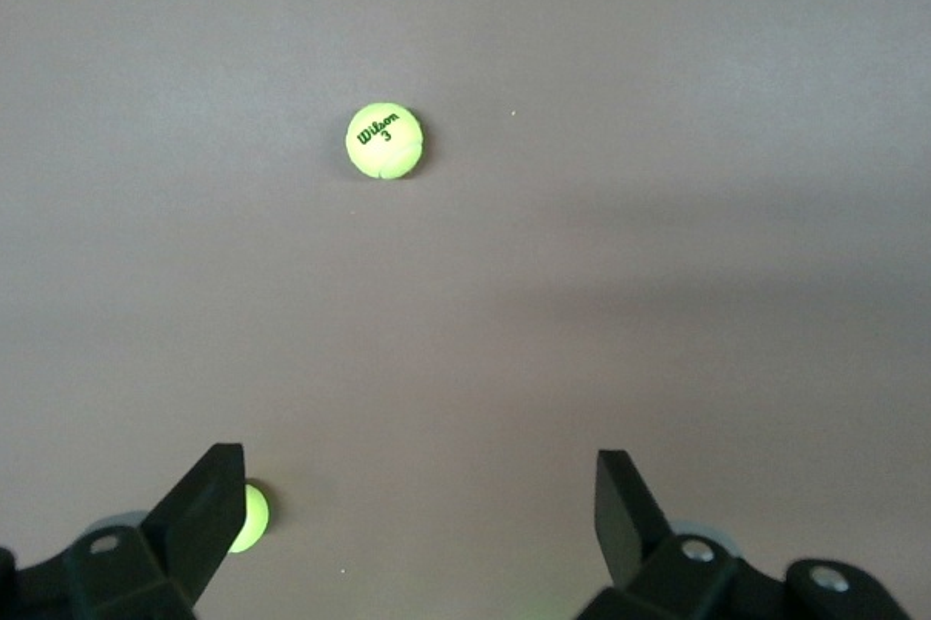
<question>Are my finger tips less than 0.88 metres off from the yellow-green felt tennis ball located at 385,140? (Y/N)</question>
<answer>Y.</answer>
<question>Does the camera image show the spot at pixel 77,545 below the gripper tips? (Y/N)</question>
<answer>Y.</answer>
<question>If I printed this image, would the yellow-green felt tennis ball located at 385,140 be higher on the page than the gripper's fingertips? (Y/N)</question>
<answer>Y.</answer>
